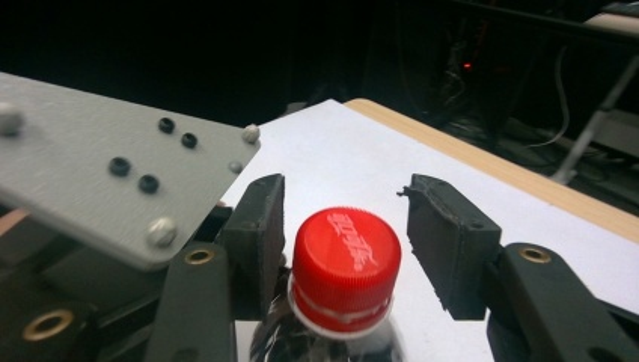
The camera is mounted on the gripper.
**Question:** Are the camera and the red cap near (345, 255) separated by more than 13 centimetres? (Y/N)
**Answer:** N

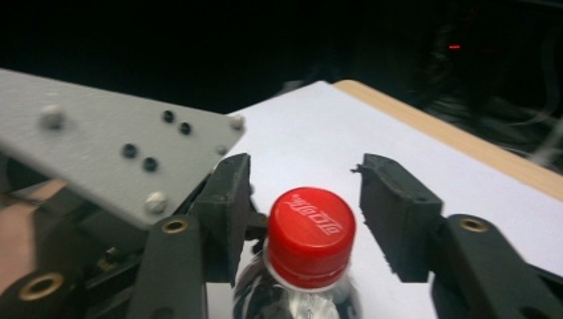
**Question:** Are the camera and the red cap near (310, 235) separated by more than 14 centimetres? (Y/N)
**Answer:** N

